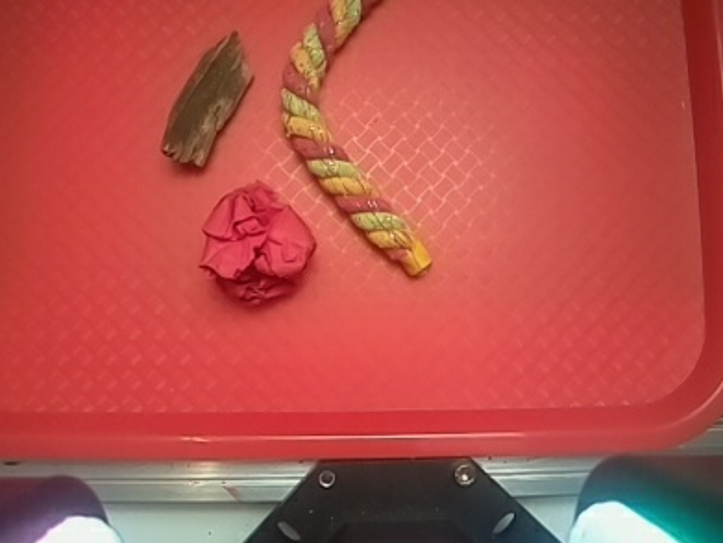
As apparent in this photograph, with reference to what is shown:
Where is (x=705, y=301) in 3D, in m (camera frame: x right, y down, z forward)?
(0.162, 0.014, 0.289)

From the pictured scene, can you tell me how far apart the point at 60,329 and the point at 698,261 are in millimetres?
301

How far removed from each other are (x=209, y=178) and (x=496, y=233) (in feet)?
0.445

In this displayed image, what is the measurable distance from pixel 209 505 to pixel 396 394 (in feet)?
0.324

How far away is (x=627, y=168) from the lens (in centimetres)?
29.4

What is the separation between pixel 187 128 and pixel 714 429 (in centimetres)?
28.3

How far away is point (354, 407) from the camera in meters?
0.276

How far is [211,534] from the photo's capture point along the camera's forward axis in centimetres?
26.8

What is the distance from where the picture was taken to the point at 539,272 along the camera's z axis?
0.940 feet

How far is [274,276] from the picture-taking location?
25.0 cm

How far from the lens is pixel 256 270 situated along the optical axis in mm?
247

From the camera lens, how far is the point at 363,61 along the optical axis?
0.956 ft

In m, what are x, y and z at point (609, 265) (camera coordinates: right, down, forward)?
(0.116, -0.003, 0.289)

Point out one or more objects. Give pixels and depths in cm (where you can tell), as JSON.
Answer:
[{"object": "crumpled red cloth ball", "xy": [259, 246], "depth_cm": 24.3}, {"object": "red-and-yellow twisted rope", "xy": [307, 63]}, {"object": "wood chip", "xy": [211, 102], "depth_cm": 27.8}, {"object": "red tray", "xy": [322, 425], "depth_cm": 26.7}]

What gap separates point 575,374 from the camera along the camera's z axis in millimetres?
283
